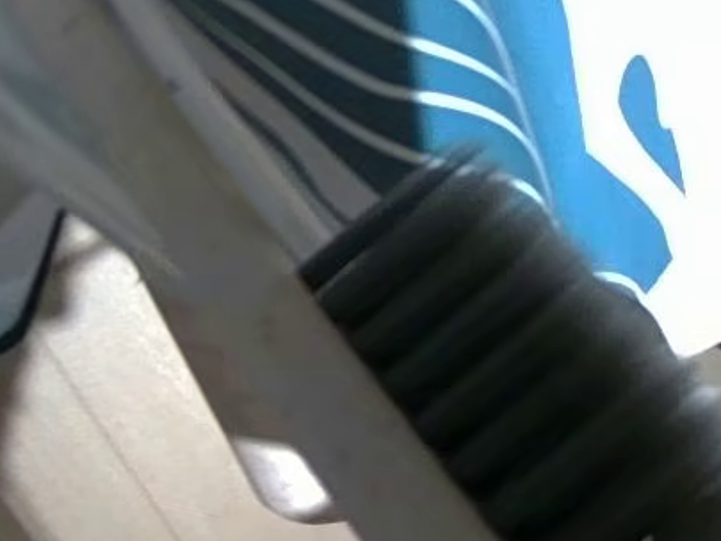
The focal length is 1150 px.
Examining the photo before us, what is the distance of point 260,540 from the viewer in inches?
42.87

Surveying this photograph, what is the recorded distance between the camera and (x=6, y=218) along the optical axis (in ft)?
2.505

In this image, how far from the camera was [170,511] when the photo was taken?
106.3 centimetres

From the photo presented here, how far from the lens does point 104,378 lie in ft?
3.357

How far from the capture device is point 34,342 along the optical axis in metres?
1.006

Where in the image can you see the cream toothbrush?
(451, 415)

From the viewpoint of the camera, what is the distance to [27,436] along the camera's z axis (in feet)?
3.359

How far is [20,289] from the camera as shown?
780 mm
